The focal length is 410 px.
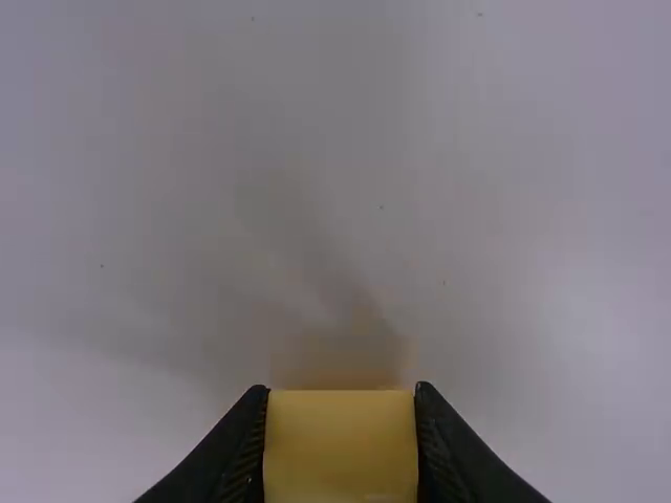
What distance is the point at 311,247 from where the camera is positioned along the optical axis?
8.7 cm

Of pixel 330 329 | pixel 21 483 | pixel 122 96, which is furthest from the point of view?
pixel 21 483

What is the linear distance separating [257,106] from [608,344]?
0.316 ft

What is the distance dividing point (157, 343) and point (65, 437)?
0.146 feet

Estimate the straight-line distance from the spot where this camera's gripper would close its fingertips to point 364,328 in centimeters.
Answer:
1.9

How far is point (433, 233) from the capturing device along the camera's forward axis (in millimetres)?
87

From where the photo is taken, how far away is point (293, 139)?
0.256ft

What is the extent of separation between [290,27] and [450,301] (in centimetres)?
6.4

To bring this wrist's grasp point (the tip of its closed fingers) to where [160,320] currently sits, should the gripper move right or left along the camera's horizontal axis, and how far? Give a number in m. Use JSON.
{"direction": "left", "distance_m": 0.041}

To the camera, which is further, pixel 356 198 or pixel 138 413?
pixel 138 413

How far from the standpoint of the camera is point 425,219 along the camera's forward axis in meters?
0.09

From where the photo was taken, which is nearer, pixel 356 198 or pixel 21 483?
pixel 356 198

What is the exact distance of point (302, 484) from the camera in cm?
8.1

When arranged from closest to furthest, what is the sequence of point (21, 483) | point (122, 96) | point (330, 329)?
point (122, 96) → point (330, 329) → point (21, 483)

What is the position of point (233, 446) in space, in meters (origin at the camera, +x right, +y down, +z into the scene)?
(-0.017, 0.031, 0.066)

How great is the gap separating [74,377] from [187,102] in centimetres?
7.6

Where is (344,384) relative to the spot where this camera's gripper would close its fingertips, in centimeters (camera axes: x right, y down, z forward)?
(0.1, -0.3, 0.8)

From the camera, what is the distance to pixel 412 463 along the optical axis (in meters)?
0.08

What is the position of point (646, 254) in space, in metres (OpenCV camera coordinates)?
(0.067, 0.000, 0.088)

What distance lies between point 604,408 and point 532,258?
0.05 meters

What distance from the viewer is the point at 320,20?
0.229 feet

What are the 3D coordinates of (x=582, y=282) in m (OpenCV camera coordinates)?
(0.055, 0.006, 0.092)

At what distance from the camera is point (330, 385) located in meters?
0.10

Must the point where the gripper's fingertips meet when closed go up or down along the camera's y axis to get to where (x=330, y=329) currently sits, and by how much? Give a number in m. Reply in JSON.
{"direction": "up", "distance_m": 0.018}

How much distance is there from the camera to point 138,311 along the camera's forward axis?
94 millimetres

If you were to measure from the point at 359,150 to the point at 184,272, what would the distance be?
0.152ft
